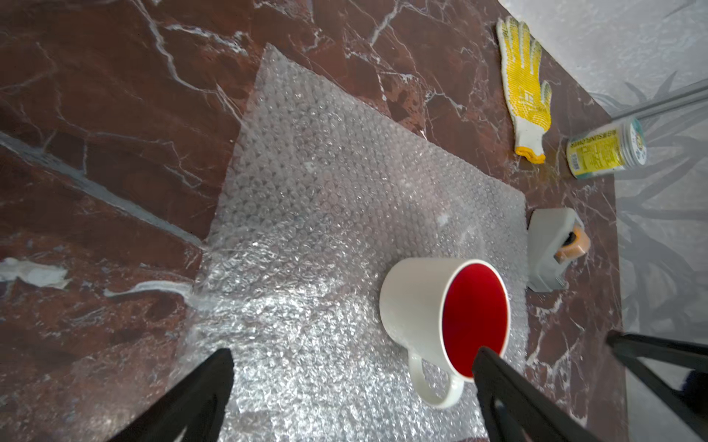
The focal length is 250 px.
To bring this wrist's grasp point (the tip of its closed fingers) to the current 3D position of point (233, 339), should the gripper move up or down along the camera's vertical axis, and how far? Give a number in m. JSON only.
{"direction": "down", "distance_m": 0.032}

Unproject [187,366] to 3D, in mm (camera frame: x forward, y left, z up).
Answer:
(168, 112, -94)

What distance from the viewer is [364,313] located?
9.37 inches

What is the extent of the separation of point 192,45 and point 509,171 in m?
0.42

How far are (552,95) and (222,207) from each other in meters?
0.60

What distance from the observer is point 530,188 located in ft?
1.33

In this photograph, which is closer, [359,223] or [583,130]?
[359,223]

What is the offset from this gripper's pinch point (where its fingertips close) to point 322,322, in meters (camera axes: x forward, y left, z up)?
(0.122, 0.026, -0.034)

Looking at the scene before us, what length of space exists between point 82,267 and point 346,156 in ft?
0.67

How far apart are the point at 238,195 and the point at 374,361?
188 millimetres

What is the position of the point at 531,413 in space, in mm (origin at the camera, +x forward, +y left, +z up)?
(65, -47, -48)

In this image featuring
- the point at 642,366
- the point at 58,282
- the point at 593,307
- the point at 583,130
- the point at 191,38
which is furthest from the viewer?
the point at 583,130

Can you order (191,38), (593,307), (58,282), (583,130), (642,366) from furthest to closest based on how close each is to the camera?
(583,130)
(593,307)
(642,366)
(191,38)
(58,282)

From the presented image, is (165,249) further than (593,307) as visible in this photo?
No

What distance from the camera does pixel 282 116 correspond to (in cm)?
21.8

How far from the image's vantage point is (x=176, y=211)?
0.573 ft

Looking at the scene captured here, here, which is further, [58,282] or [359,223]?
[359,223]

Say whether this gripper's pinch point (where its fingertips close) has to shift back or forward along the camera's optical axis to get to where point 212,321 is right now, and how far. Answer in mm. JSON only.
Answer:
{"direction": "forward", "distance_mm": 83}

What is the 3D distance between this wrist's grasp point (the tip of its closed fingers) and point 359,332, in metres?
0.15

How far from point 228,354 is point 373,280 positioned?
168 mm

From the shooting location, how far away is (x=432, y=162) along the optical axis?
0.991 feet

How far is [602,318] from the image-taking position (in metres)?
0.49

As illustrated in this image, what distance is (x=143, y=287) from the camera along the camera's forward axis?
0.532ft

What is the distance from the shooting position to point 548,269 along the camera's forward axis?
0.35m

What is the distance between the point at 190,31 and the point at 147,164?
103mm

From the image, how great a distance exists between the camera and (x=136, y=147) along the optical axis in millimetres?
168

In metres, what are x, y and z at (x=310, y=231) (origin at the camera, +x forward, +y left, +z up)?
(0.220, 0.037, -0.010)
